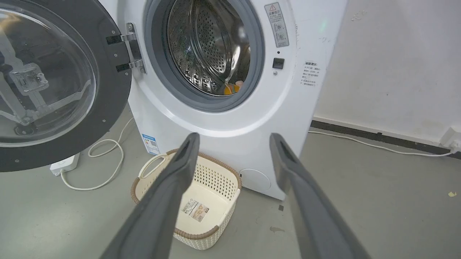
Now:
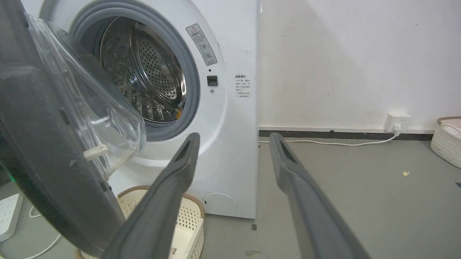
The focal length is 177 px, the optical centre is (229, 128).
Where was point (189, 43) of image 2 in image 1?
[265, 21]
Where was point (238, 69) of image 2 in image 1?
[310, 56]
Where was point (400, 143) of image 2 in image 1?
[454, 161]
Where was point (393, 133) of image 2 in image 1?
[449, 150]
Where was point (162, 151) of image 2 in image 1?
[209, 122]
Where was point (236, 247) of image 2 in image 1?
[262, 221]
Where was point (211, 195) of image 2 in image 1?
[247, 170]
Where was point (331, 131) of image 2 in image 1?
[379, 133]
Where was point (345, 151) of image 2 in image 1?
[389, 157]
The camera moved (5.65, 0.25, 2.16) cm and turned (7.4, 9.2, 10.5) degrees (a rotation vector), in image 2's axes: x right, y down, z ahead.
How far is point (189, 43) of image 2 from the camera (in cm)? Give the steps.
Match in image 1: (265, 21)
Lens distortion: small
With the camera's turn undone = (265, 21) rotated by (-7.4, -9.2, -10.5) degrees = (218, 49)
Parallax in x = 218 - 189 = 29 px
Pixels from centre = 218 - 229 = -11 px
Depth = (focal length × move right - pixels from centre × move ahead) / parallax = (177 × 5.65 - (-11) × 2.16) / 29 = (1000.05 - (-23.76)) / 29 = 1023.81 / 29 = 35.3 cm
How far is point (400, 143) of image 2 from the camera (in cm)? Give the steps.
Match in image 1: (454, 161)
Lens distortion: too large to triangulate
Depth by eye ≈ 89.4 cm
